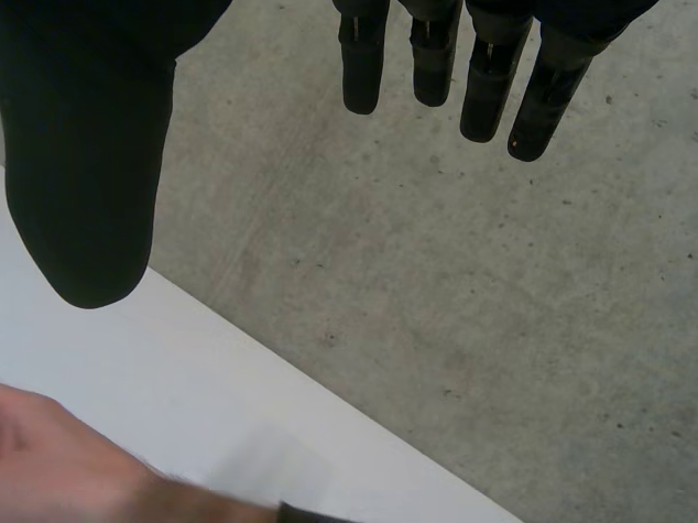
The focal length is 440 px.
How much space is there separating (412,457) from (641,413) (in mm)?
341

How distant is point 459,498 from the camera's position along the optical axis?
25.09 inches

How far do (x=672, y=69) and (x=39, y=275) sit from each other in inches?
34.98

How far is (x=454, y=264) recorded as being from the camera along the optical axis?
666 mm

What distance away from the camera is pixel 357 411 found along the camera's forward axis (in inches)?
27.69

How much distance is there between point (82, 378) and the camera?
1.422 ft

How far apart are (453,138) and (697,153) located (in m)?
0.329

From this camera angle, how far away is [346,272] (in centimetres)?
69.9

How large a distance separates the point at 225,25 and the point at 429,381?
666mm

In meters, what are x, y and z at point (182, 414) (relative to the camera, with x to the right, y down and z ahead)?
(-0.180, 0.165, 0.466)

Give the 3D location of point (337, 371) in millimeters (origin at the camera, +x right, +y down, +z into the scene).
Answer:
(-19, 181, 715)

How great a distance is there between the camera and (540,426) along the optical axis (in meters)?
0.662

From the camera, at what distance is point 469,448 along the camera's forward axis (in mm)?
686

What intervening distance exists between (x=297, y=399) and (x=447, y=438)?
0.825 feet

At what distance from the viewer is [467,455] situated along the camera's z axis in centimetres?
68.8

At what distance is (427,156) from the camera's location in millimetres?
660

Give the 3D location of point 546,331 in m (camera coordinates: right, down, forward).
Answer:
(0.296, 0.105, 0.649)

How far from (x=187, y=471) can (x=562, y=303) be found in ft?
1.772
